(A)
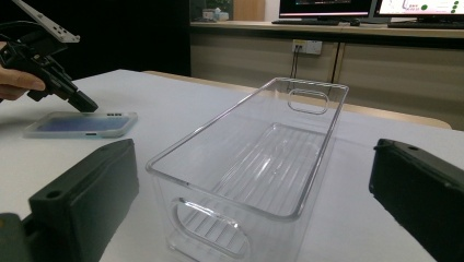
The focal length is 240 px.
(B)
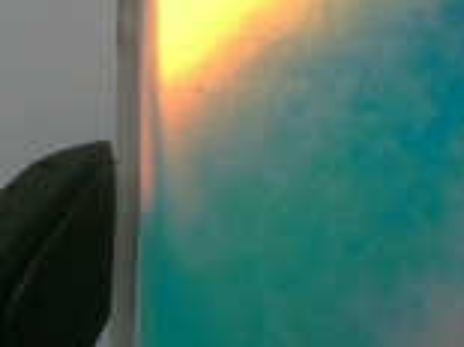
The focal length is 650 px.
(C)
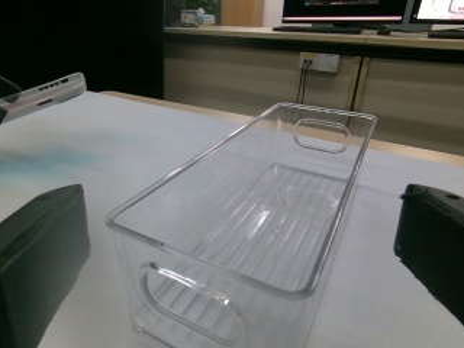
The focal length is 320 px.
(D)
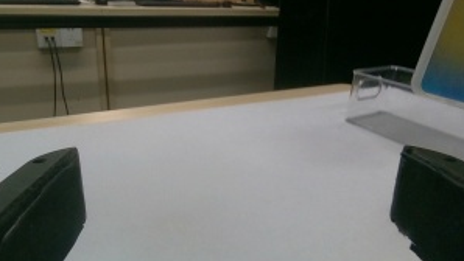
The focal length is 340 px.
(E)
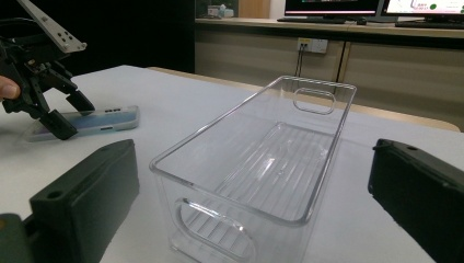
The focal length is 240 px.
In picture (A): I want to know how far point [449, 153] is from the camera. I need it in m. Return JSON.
{"answer_m": 0.295}
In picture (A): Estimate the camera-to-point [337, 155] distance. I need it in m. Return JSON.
{"answer_m": 0.290}
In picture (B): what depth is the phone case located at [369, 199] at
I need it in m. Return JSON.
{"answer_m": 0.088}
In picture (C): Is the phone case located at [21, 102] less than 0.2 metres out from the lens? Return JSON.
{"answer": false}
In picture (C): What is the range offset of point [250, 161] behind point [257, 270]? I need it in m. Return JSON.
{"answer_m": 0.076}
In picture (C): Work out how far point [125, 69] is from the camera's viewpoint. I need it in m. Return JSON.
{"answer_m": 1.284}
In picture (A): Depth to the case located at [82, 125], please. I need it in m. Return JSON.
{"answer_m": 0.362}
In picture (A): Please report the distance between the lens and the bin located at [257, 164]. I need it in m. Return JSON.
{"answer_m": 0.277}
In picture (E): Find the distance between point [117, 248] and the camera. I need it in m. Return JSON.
{"answer_m": 0.181}
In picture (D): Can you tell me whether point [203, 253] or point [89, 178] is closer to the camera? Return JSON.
{"answer": "point [203, 253]"}
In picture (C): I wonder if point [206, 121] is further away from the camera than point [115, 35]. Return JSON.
{"answer": false}
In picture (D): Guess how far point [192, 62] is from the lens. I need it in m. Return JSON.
{"answer_m": 1.723}
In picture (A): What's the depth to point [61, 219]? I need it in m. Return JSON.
{"answer_m": 0.051}
